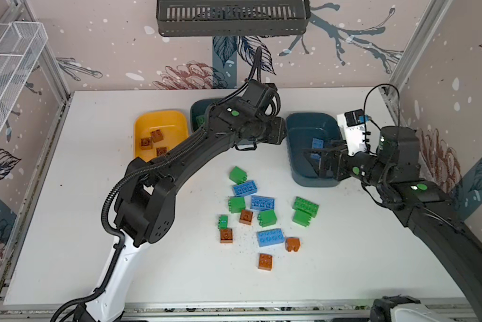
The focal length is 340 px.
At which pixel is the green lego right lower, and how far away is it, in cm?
(300, 217), 93.2 cm
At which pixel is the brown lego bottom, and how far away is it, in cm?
(265, 261), 83.9 cm
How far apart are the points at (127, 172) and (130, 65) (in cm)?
71.1
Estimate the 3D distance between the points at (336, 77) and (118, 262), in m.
0.984
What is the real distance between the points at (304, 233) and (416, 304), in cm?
30.0
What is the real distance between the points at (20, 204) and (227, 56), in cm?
79.8
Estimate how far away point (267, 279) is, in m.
0.838
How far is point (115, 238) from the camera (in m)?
0.604
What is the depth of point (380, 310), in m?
0.671
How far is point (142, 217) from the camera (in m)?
0.570
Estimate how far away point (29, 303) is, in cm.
88.8
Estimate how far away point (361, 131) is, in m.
0.712
